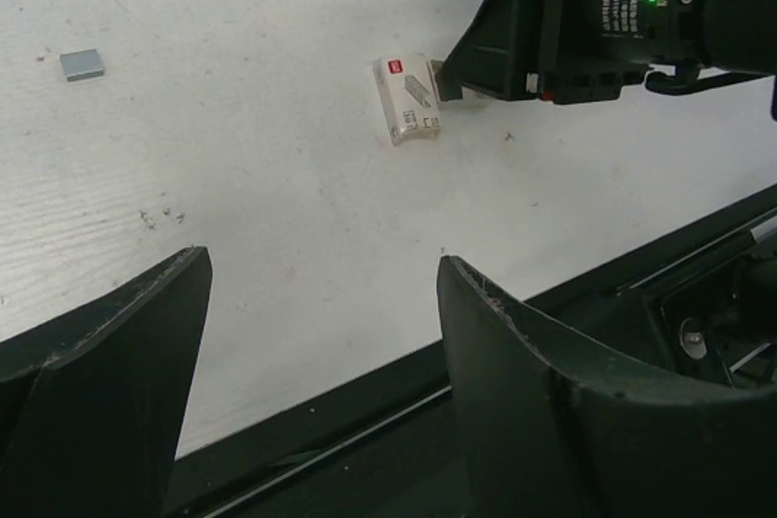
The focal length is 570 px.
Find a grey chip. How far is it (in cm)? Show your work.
Pixel: (79, 66)
Opposite edges: (63, 69), (102, 61)
Apparent size = √((102 - 63)² + (69 - 61)²) = 40 px
Actual size ≈ 1.9 cm
Depth = focal length × actual size / apparent size = 570 × 1.9 / 40 = 27.1 cm
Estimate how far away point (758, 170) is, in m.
0.500
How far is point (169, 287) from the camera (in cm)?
11.7
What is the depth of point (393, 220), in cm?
34.9
